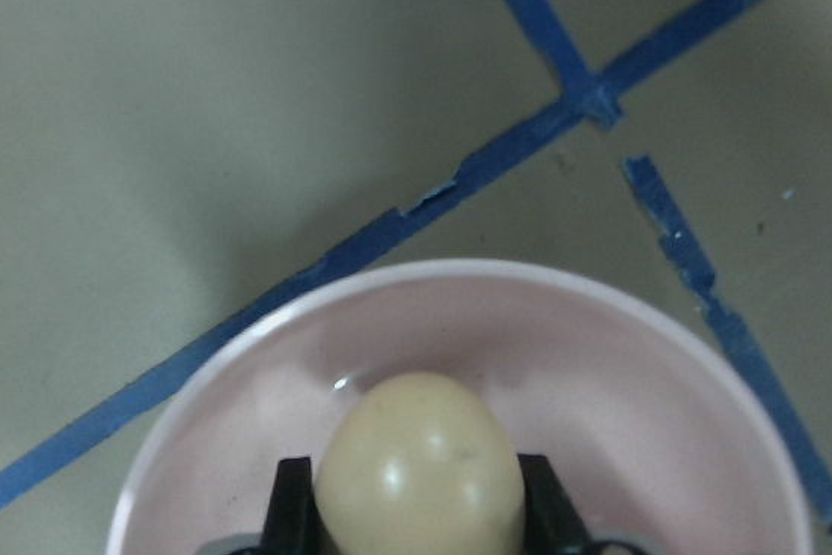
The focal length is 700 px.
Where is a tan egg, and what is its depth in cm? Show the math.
Location: (418, 480)
Endpoints: (315, 490), (523, 490)
Size in pixels = 523 - 315 = 208 px
True size: about 4.1 cm
Distance from the camera = focal length * true size / size in pixels = 700 * 4.1 / 208 = 13.8 cm
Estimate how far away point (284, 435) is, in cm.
19.5
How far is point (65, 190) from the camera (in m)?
0.200
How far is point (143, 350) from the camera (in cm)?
20.8
